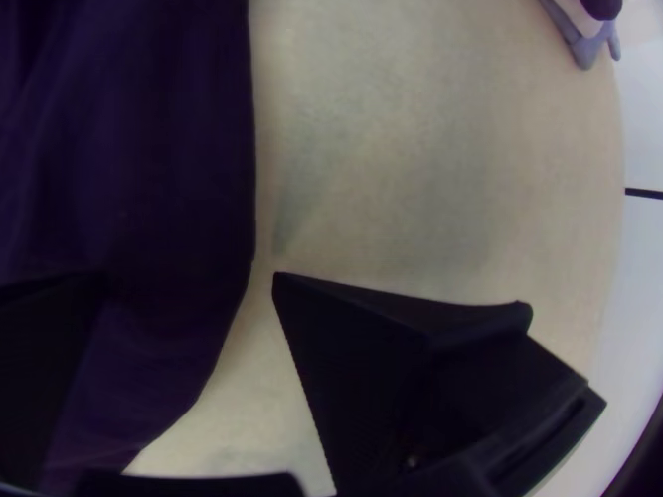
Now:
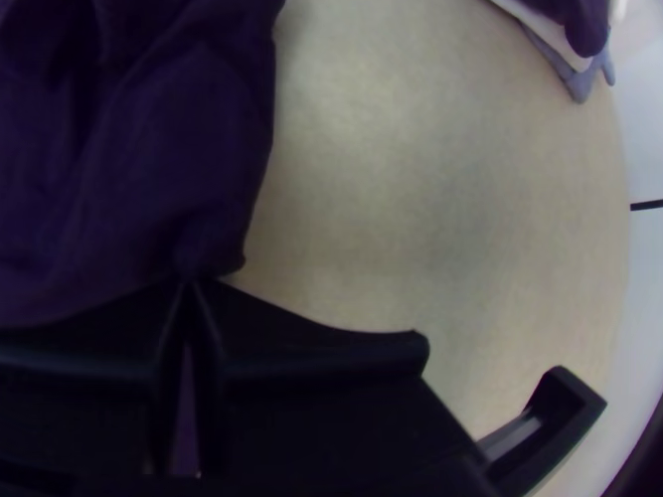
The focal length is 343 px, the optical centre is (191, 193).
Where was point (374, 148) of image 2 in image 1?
[367, 82]
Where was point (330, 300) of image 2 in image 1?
[316, 247]
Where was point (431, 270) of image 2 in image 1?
[427, 221]
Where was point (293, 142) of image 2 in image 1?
[277, 70]
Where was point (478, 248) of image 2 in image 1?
[476, 201]
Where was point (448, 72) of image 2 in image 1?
[448, 12]
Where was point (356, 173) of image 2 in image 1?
[347, 107]
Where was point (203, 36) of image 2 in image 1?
out of view
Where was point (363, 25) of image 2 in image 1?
out of view
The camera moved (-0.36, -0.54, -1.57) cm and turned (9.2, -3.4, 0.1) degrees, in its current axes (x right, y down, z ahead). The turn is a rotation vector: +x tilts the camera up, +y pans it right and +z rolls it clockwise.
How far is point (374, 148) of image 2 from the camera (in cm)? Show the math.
In image 1: (367, 82)
Lens distortion: too large to triangulate
Depth ≈ 13.6 cm
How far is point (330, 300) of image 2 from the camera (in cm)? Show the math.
In image 1: (316, 247)
Lens distortion: too large to triangulate
Depth ≈ 13.3 cm
